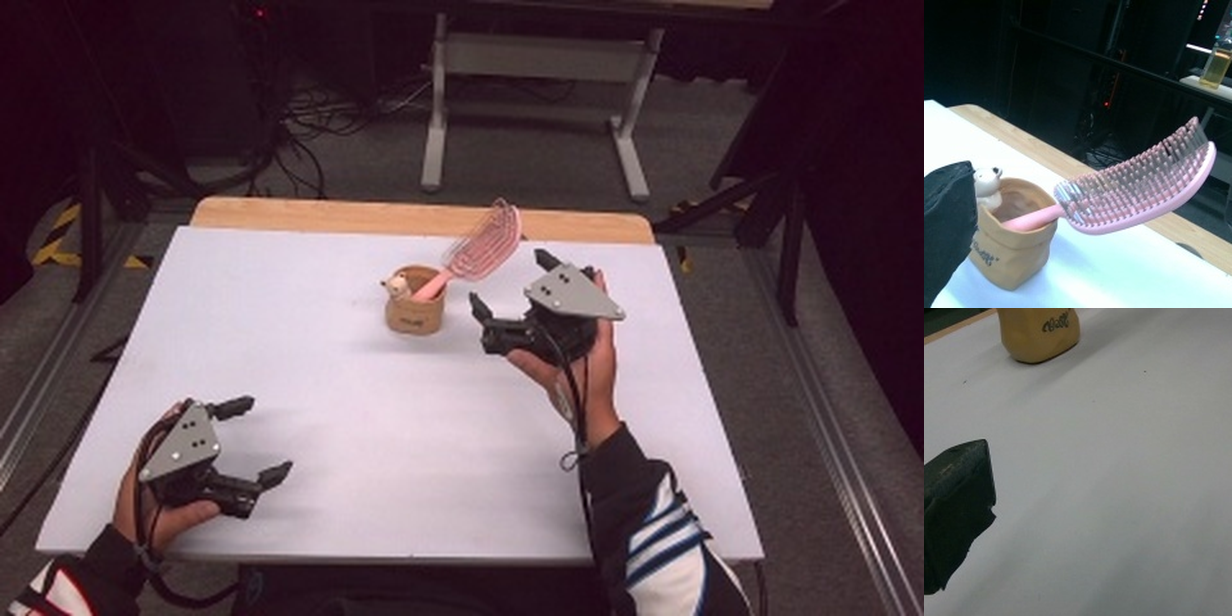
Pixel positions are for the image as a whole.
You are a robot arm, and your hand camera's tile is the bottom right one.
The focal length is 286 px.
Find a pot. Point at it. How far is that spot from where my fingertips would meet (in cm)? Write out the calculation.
Where the fingertips would meet: pixel (1127, 470), depth ≈ 11.2 cm
Pot: pixel (1038, 332), depth ≈ 27.2 cm
Ahead = object depth - fingertip depth = 27.2 - 11.2 = 16.0 cm
Right of the fingertips ≈ -7.1 cm
Down from the fingertips ≈ -13.0 cm
Straight-line distance = sqrt(ahead^2 + right^2 + down^2) = sqrt(16.0^2 + (-7.1)^2 + (-13.0)^2) = 21.8 cm
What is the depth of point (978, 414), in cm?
24.3
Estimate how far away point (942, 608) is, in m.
0.13
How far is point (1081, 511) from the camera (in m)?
0.16
